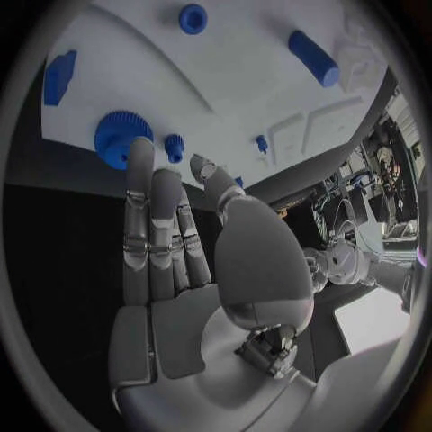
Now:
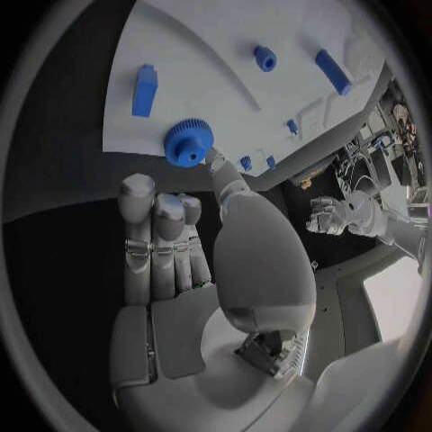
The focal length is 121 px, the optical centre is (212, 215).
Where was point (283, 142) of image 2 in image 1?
[253, 163]
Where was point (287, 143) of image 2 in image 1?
[258, 165]
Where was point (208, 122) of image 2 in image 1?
[144, 118]
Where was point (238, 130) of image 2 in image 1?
[189, 136]
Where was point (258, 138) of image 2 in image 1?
[218, 151]
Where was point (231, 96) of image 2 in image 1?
[171, 86]
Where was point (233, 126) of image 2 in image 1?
[181, 128]
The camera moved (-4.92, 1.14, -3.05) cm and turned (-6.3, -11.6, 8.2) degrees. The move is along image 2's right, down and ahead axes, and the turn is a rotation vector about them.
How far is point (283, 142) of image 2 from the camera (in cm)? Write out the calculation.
In image 1: (253, 163)
Lens distortion: too large to triangulate
Depth by eye ≈ 21.8 cm
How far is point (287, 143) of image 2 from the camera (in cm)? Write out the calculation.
In image 1: (258, 165)
Lens distortion: too large to triangulate
Depth by eye ≈ 22.6 cm
